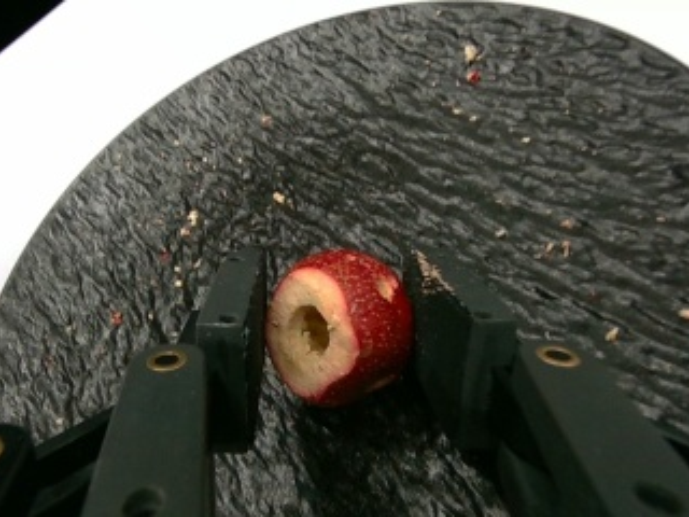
Exceeds 1 centimetre in width: the red fruit seen at (339, 328)? yes
For this photo, is the black plate seen at (591, 154) or the red fruit seen at (339, 328) closer to the camera? red fruit
